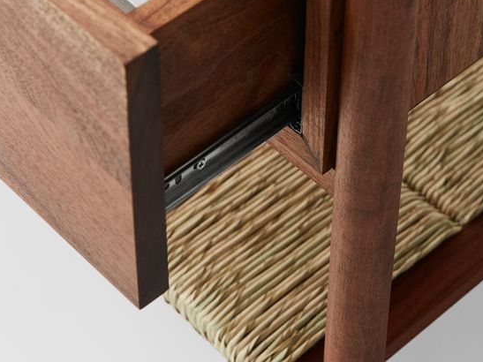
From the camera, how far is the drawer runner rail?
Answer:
1.40 m.
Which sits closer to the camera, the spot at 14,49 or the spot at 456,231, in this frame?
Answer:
The spot at 14,49.
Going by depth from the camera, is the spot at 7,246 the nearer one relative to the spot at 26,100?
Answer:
No.
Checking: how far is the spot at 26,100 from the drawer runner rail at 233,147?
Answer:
0.15 m.
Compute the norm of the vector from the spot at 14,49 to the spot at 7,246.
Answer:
0.63 m.
